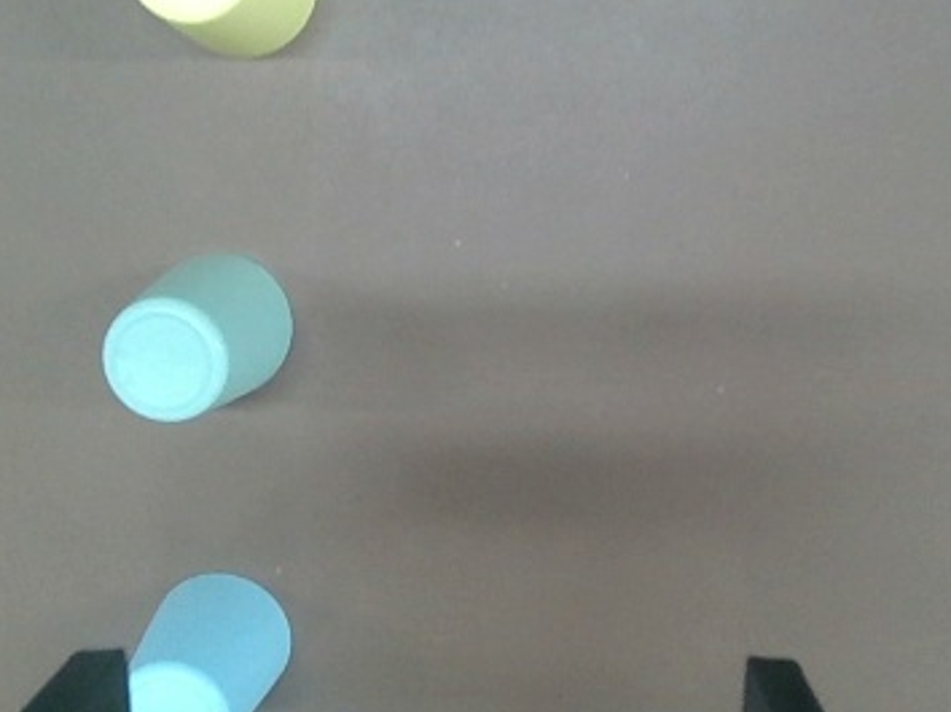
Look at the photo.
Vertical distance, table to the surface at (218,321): 78mm
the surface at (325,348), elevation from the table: 0mm
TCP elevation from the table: 373mm
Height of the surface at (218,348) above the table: 84mm
